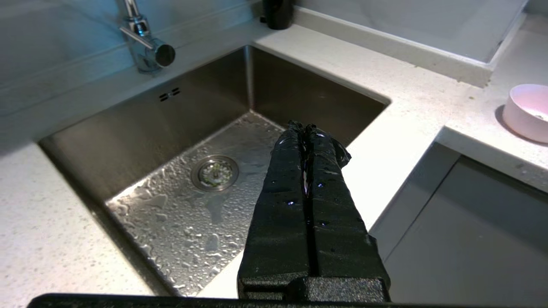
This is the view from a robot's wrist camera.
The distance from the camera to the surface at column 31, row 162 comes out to 420 mm.
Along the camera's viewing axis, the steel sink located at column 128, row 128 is 574 mm out.
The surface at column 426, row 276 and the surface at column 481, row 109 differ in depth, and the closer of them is the surface at column 481, row 109.
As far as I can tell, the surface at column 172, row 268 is 525 mm from the camera.
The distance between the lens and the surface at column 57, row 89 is 532 mm.
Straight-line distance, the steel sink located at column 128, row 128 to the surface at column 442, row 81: 667 mm.
